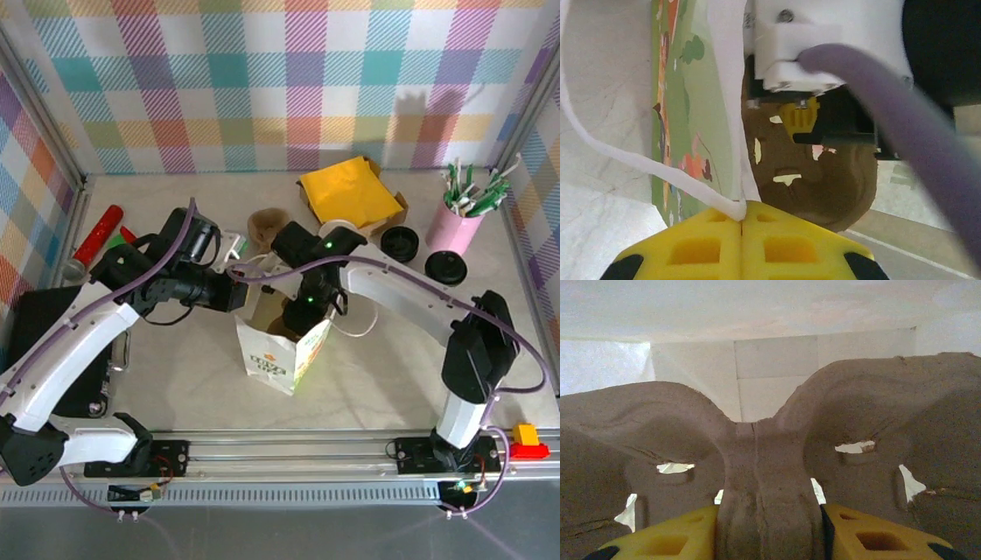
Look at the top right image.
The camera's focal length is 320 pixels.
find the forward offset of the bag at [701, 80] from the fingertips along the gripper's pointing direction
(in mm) Roughly 47mm ahead of the tips.
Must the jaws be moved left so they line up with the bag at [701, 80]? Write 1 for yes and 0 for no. 1
